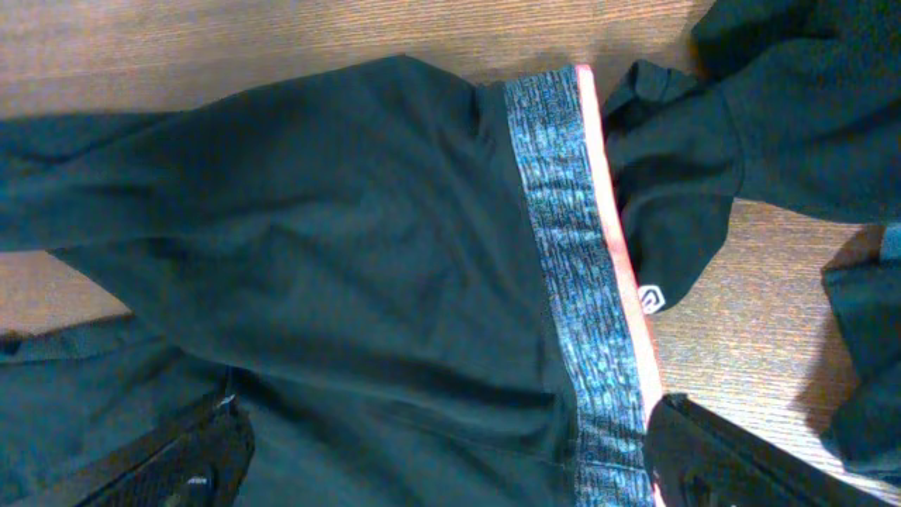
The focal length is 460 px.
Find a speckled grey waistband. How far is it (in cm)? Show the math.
Pixel: (542, 96)
Opposite edges: (551, 297), (615, 285)
Span in pixels = sqrt((615 - 551)^2 + (297 - 285)^2) = 65 px
Physical span: about 3.2 cm
Depth = focal length * physical span / span in pixels = 460 * 3.2 / 65 = 22.6 cm
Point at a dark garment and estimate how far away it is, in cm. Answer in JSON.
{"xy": [304, 218], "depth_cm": 29.3}
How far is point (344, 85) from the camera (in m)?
0.289
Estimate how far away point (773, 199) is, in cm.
20.6
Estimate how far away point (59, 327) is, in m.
0.358
